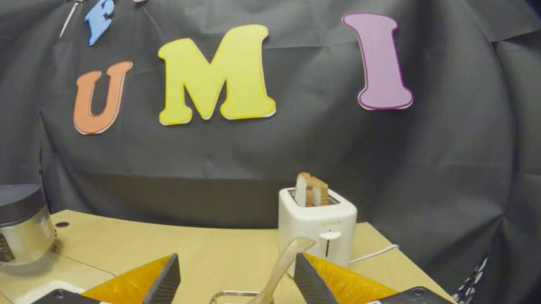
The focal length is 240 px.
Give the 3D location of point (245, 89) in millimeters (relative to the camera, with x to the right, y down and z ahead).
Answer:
(-64, -196, 622)

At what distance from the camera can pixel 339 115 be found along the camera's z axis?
58.8 centimetres

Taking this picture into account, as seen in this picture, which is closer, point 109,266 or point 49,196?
point 109,266

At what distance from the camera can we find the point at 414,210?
576mm

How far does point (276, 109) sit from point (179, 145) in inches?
12.09

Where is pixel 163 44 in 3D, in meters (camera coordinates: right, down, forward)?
(-0.344, -0.434, 0.674)

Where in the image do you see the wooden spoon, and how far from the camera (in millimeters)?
[259,302], 206 millimeters

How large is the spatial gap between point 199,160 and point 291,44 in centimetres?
46.1

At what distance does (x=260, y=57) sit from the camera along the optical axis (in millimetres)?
613

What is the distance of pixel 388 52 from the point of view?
21.30 inches

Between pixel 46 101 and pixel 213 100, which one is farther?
pixel 46 101

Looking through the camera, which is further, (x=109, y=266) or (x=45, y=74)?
(x=45, y=74)

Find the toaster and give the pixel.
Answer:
(316,224)

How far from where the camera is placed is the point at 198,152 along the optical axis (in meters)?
0.65

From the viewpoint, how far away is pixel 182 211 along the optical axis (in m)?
0.67

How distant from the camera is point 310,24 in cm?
58.7

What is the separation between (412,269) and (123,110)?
0.99 meters

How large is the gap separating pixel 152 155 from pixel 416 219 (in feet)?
2.75

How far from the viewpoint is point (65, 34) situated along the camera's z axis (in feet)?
2.46
